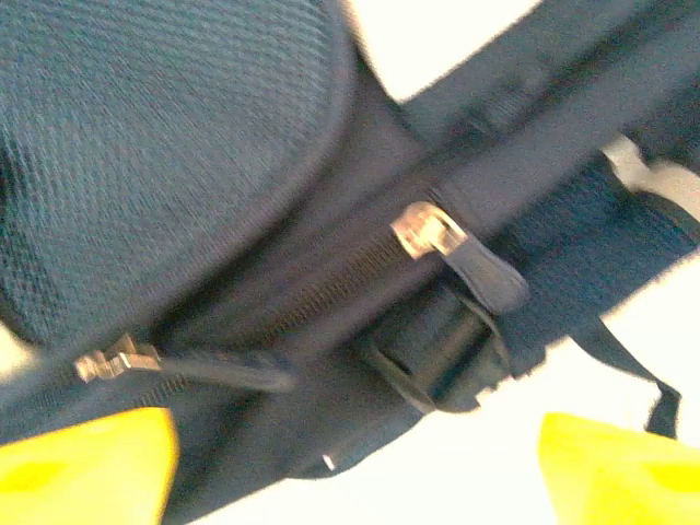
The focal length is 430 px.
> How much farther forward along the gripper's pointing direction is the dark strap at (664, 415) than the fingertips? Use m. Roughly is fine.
Only counting the approach direction, the dark strap at (664, 415) is forward of the fingertip plane by 0.08 m.
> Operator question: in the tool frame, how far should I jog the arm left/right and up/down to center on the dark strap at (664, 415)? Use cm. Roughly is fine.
The alignment correction needed for the dark strap at (664, 415) in the gripper's frame is 14 cm right and 7 cm down.
